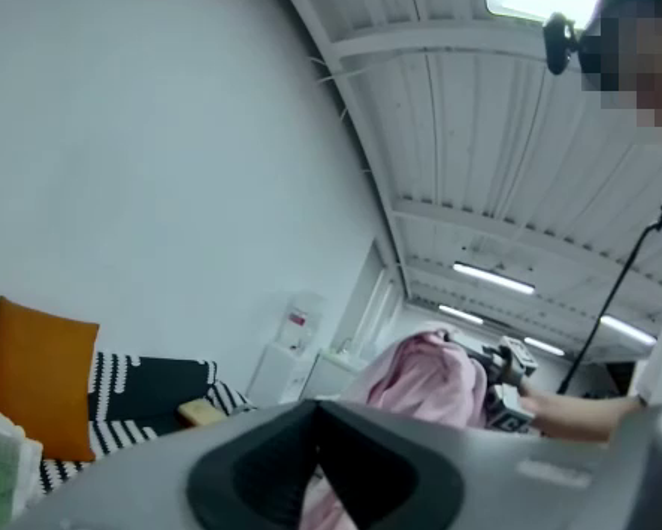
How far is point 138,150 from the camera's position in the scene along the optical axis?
0.820m

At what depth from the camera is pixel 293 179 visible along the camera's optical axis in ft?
5.986

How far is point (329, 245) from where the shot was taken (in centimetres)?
244.7

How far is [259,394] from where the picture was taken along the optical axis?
171.8cm

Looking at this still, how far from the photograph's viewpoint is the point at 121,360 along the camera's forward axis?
32.10 inches

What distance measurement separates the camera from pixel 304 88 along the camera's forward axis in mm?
1705

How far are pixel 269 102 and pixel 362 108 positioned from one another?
1.026 metres

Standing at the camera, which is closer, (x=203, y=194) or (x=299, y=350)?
(x=203, y=194)

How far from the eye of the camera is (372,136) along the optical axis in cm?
235.3

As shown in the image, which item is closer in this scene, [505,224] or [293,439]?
[293,439]

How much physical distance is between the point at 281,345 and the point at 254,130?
1.726 metres

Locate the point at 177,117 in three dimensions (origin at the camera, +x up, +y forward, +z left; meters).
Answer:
(0.822, 0.945, 0.786)

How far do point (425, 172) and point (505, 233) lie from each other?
4.316 ft

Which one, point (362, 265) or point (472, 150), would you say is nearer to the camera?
point (472, 150)

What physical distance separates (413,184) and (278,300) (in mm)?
2299

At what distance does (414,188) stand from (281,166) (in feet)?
6.511

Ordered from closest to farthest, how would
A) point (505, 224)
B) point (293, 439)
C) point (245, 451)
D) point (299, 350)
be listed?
point (245, 451)
point (293, 439)
point (299, 350)
point (505, 224)

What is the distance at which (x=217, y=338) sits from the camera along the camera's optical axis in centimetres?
140.0

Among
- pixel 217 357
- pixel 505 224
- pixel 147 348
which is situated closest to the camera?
pixel 147 348

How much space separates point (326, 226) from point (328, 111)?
3.766 feet

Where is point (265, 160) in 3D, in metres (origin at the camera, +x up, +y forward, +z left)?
(0.770, 1.537, 0.458)

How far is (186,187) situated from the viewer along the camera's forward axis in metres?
1.086

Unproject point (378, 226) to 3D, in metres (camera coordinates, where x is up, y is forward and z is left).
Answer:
(0.604, 3.493, -0.739)
